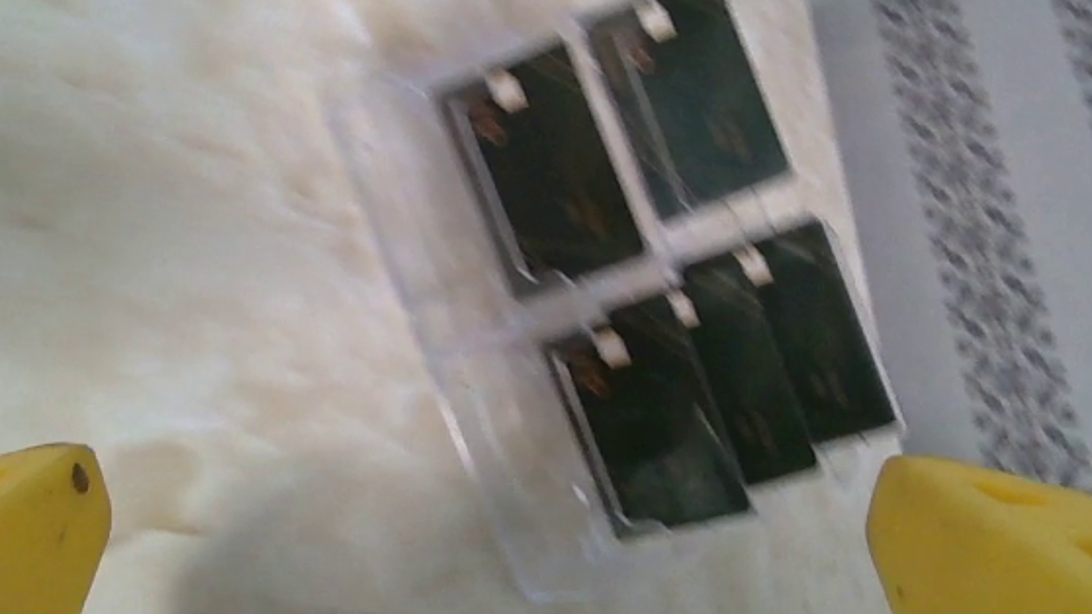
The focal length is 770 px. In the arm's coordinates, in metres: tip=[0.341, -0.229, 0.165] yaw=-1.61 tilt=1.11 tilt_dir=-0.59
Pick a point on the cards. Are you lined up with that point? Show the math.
Cards: at (554, 163)
Spot straight below the gripper: (50, 511)
Error right in the picture ≈ 0.124 m
Error up in the picture ≈ 0.121 m
Picture right, in the arm's axes = (cos(yaw), sin(yaw)) = (cos(-1.61), sin(-1.61)) = (-0.039, -0.999)
Picture up, in the arm's axes = (-sin(yaw), cos(yaw)) = (0.999, -0.039)
Move = error right × picture right + error up × picture up = 0.124 × (-0.039, -0.999) + 0.121 × (0.999, -0.039) = (0.116, -0.129) m
New position = tip + move = (0.341, -0.229) + (0.116, -0.129) = (0.457, -0.358) m
Distance to move = √(0.116² + (-0.129)²) = 0.173 m
Lined up (within 0.02 m)? 0.173 ≥ 0.02, so no
